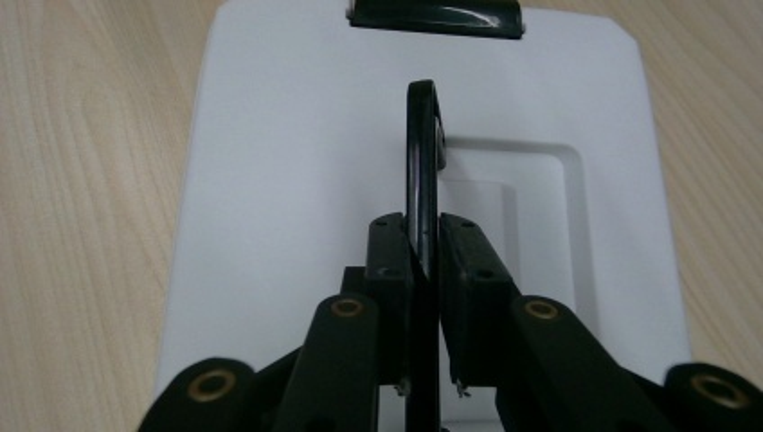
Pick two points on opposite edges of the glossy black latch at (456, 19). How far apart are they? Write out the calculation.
True span ≈ 6.8 cm
Edge pixels: (350, 19), (520, 19)
Apparent span = 520 - 350 = 170 px
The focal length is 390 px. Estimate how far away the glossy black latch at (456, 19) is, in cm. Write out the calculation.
Depth = focal length × true span / apparent span = 390 × 6.8 / 170 = 15.6 cm
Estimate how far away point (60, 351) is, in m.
0.14
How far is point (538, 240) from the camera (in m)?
0.14
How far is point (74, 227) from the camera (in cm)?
15.2
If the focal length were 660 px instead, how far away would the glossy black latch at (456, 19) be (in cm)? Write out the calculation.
Depth = focal length × true span / apparent span = 660 × 6.8 / 170 = 26.4 cm
